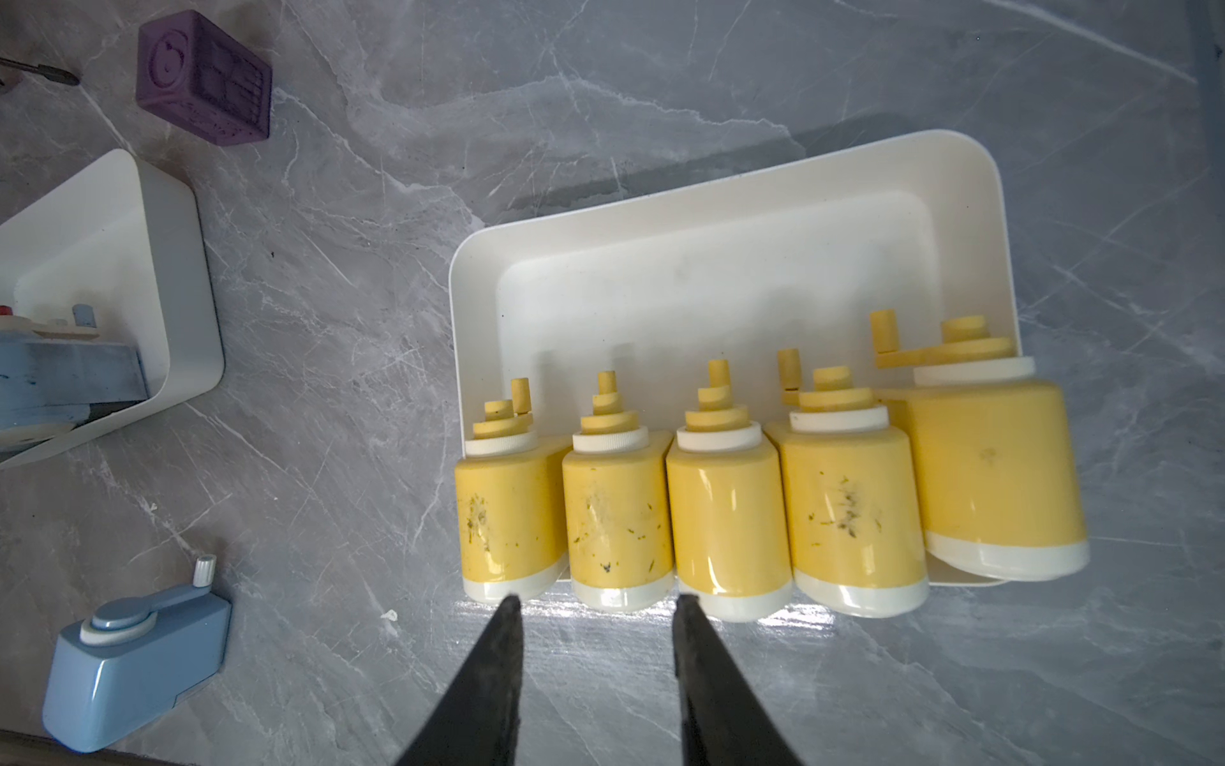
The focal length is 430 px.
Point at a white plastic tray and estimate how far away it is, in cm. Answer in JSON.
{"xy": [742, 267], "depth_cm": 24.7}
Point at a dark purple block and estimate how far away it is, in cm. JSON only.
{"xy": [201, 81], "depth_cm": 30.4}
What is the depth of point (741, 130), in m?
0.251
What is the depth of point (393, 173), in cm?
31.6
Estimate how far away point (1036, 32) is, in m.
0.215
